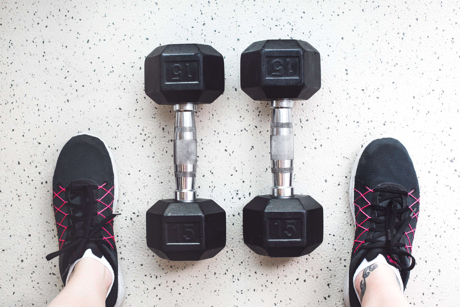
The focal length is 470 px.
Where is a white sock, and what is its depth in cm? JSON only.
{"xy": [370, 263], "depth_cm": 62.3}
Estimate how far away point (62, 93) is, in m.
0.671
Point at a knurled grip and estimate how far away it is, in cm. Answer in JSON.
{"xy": [282, 148], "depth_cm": 59.4}
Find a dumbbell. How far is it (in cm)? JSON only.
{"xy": [185, 209], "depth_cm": 59.3}
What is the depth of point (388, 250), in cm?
62.7
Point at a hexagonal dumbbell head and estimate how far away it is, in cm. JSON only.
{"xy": [280, 70], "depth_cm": 57.6}
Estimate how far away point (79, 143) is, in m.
0.664
